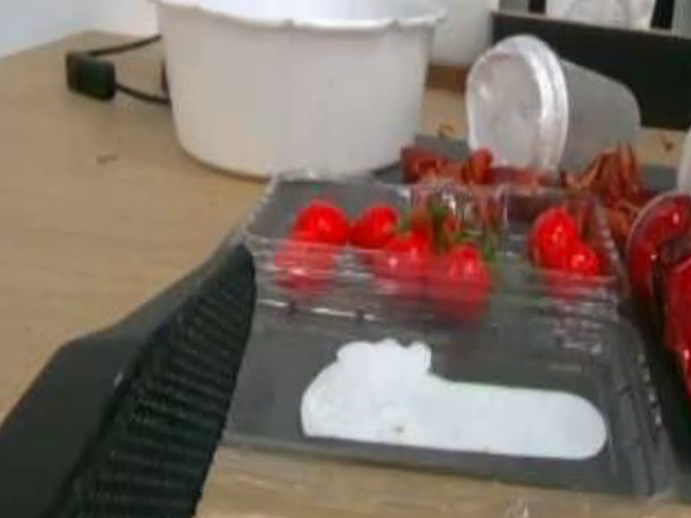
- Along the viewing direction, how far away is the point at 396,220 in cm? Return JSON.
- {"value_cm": 38.5}
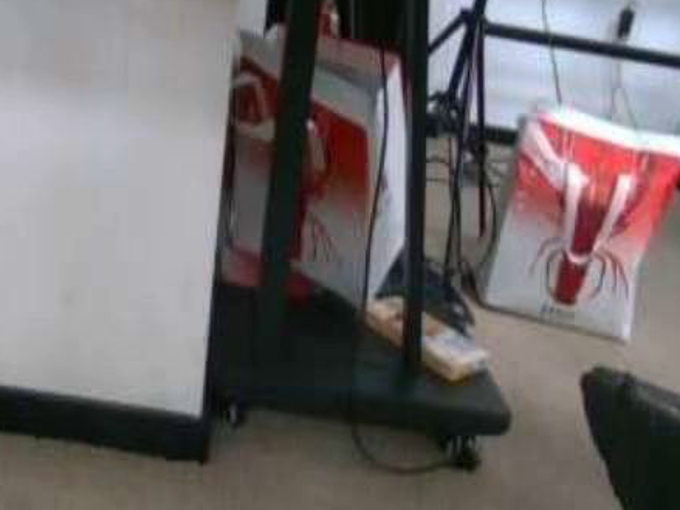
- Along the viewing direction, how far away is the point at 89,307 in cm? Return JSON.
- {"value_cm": 86.3}
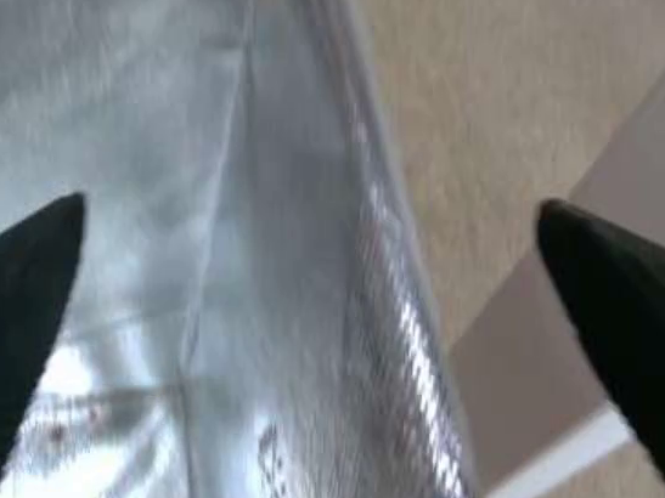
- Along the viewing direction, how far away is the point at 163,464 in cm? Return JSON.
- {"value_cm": 31.6}
